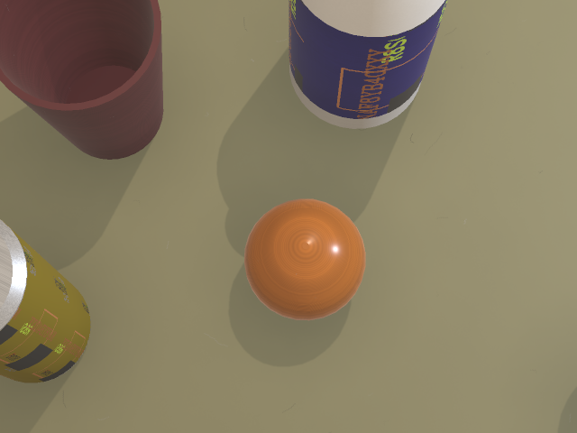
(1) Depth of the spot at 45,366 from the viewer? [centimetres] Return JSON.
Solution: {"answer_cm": 46.3}
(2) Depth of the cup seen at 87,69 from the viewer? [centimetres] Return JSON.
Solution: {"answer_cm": 53.3}
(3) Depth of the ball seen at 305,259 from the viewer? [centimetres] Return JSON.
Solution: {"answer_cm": 45.8}
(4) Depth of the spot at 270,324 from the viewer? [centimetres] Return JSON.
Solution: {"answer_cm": 50.7}
